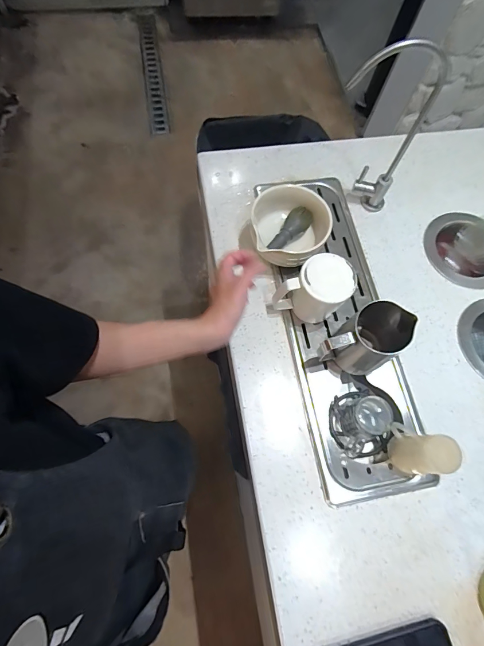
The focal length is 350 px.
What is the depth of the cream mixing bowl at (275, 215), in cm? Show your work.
Edges: (291, 183), (291, 267)
Actual size: about 13.4 cm
Size in pixels = 267 - 183 = 84 px
Depth = focal length * actual size / size in pixels = 350 * 13.4 / 84 = 55.8 cm
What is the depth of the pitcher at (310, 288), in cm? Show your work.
Edges: (276, 310), (337, 255)
Actual size: about 12.0 cm
Size in pixels = sqrt((337 - 276)^2 + (310 - 255)^2) = 82 px
Depth = focal length * actual size / size in pixels = 350 * 12.0 / 82 = 51.2 cm
